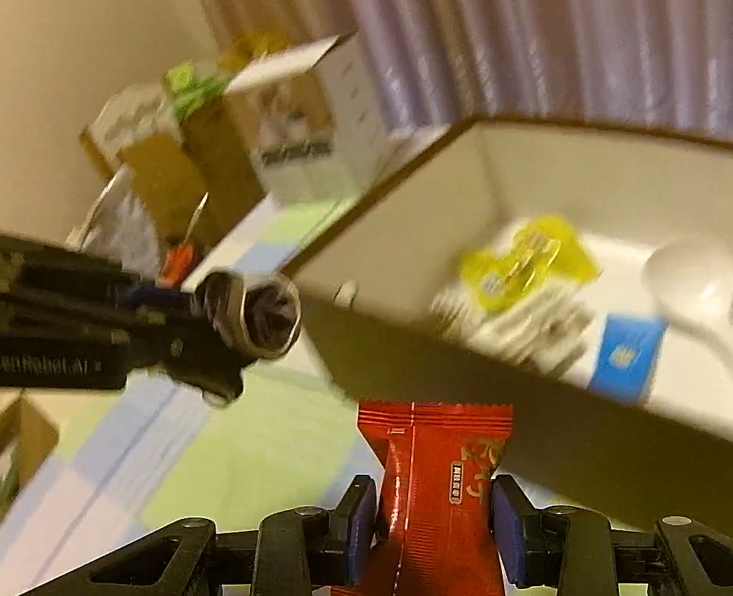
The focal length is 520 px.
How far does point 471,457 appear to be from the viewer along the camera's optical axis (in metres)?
0.12

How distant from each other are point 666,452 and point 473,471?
0.11 metres

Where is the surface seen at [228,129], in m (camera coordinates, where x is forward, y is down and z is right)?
(1.249, -0.426, -0.349)

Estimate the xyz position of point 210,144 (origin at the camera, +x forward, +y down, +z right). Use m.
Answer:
(1.208, -0.376, -0.381)

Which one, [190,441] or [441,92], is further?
[441,92]

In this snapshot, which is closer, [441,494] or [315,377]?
[441,494]

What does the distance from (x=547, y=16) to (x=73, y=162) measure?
1489mm

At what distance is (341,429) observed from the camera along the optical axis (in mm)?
375

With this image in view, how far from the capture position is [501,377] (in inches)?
8.87

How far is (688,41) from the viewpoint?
105.2 centimetres

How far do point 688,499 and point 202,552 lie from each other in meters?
0.20

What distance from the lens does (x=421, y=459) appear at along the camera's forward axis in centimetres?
12.3

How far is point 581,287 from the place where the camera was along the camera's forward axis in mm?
391

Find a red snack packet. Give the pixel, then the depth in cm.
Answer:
[442, 494], 11.7 cm

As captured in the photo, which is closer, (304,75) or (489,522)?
(489,522)

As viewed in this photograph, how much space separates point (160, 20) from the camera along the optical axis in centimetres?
161.9

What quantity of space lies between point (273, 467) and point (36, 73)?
1.64 metres

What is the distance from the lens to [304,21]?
1549 millimetres

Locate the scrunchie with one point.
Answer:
(267,312)

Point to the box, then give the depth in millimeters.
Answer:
[645,459], 190 millimeters
